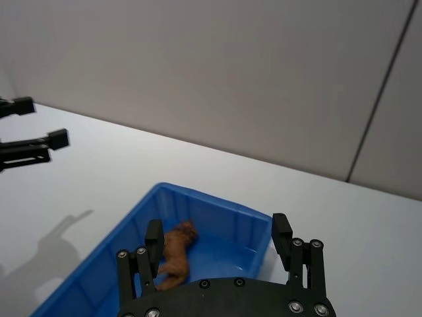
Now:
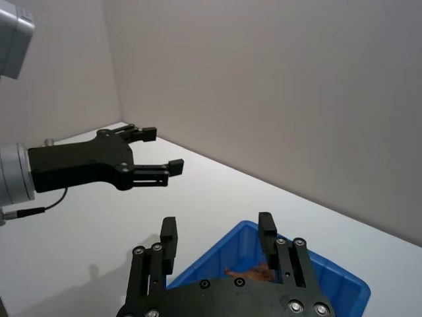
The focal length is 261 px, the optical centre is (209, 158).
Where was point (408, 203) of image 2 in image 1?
[305, 139]
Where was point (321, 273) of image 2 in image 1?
[235, 218]
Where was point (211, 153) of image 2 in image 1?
[122, 119]
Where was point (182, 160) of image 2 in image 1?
[65, 130]
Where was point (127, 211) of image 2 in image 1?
[30, 198]
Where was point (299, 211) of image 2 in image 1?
[215, 163]
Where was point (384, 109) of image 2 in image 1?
[277, 52]
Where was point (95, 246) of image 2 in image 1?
out of view
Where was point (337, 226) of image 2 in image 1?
[250, 171]
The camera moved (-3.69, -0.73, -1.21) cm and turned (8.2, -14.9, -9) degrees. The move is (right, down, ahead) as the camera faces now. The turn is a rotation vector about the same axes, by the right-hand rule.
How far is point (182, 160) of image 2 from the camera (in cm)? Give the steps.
Match in image 1: (65, 130)
Lens distortion: small
Without the rotation = (65, 130) rotated by (-8.2, 14.9, 9) degrees = (147, 154)
Disparity in x = 147 − 182 = -35 px
Pixels from centre = 147 − 209 = -62 px
Depth = (focal length × move right − pixels from centre × move ahead) ÷ disparity = (261 × (-3.69) − (-62) × (-1.21)) ÷ (-35) = (-963.09 − 75.02) ÷ (-35) = -1038.11 ÷ (-35) = 29.7 cm
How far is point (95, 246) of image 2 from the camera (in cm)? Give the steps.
Match in image 1: out of view, so can't triangulate
Estimated depth ≈ 44.1 cm
